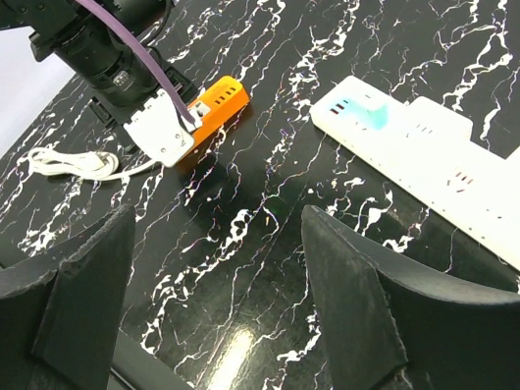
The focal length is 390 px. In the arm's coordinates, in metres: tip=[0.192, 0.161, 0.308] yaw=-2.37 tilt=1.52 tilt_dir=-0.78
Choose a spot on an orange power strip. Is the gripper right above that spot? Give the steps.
Orange power strip: at (225, 97)
Going straight down, the gripper lands at: (330, 358)
Gap right in the picture ≈ -0.088 m
Gap up in the picture ≈ 0.355 m
Picture right, in the arm's axes = (cos(yaw), sin(yaw)) = (cos(-2.37), sin(-2.37)) = (-0.717, -0.697)
Picture up, in the arm's axes = (-sin(yaw), cos(yaw)) = (0.697, -0.717)
Move = gap right × picture right + gap up × picture up = -0.088 × (-0.717, -0.697) + 0.355 × (0.697, -0.717) = (0.311, -0.193) m
Target = tip + move = (0.192, 0.161) + (0.311, -0.193) = (0.503, -0.032) m
Distance to move = √(0.311² + (-0.193)²) = 0.366 m
Lined up (within 0.02 m)? 0.366 ≥ 0.02, so no
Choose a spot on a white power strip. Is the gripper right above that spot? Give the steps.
White power strip: at (417, 143)
Going straight down, the gripper lands at: (330, 358)
Gap right in the picture ≈ 0.124 m
Gap up in the picture ≈ 0.162 m
Picture right, in the arm's axes = (cos(yaw), sin(yaw)) = (cos(-2.37), sin(-2.37)) = (-0.717, -0.697)
Picture up, in the arm's axes = (-sin(yaw), cos(yaw)) = (0.697, -0.717)
Move = gap right × picture right + gap up × picture up = 0.124 × (-0.717, -0.697) + 0.162 × (0.697, -0.717) = (0.024, -0.203) m
Target = tip + move = (0.192, 0.161) + (0.024, -0.203) = (0.216, -0.042) m
Distance to move = √(0.024² + (-0.203)²) = 0.204 m
Lined up (within 0.02 m)? 0.204 ≥ 0.02, so no
